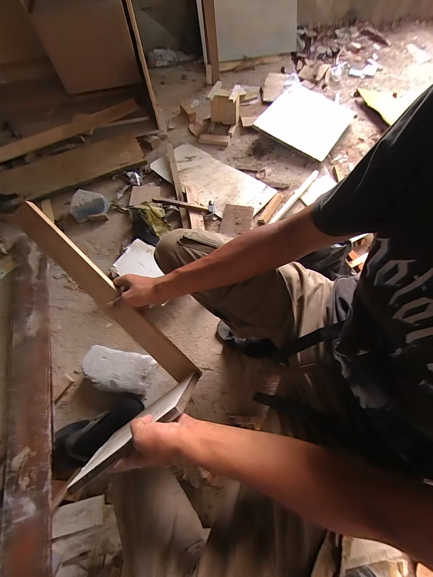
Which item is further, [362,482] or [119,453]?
[119,453]

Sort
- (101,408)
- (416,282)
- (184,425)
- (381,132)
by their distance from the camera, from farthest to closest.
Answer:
(381,132), (101,408), (184,425), (416,282)

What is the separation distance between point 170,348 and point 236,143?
1.081m

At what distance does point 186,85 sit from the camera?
1.386 m

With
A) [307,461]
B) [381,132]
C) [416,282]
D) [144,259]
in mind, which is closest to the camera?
[416,282]

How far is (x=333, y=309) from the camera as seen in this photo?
389 millimetres

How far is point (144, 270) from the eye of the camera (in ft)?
2.599

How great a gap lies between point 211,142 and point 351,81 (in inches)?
40.52

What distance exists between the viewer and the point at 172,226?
0.946m

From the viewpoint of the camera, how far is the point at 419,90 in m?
1.362

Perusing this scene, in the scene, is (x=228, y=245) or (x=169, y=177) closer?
(x=228, y=245)

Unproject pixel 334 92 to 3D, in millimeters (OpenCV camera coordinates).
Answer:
(695, -1151, 1339)

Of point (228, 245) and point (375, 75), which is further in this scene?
point (375, 75)

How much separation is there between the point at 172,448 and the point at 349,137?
151.0 cm

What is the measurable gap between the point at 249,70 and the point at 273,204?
3.574ft

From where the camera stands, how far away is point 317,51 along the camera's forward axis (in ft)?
4.515

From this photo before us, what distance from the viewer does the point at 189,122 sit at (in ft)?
4.006

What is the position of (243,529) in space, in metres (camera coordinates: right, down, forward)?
(0.037, 0.338, 0.320)

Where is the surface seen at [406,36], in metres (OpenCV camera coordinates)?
(1.298, -1.729, 1.562)

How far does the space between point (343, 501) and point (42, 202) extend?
132.3cm

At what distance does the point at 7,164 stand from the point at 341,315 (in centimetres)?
150.0

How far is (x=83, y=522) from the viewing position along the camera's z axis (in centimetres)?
57.0

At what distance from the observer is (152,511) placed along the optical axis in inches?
16.13
